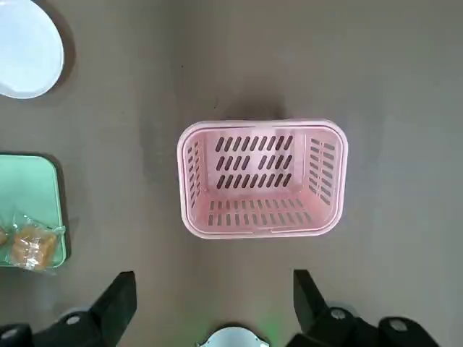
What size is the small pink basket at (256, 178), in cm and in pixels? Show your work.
Physical size: about 27.4 cm
Edges: (180, 180), (344, 178)
Size in pixels = sqrt((344 - 180)^2 + (180 - 178)^2) = 164 px
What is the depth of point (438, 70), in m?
0.562
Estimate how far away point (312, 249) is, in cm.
66.4
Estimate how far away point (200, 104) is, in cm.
57.3
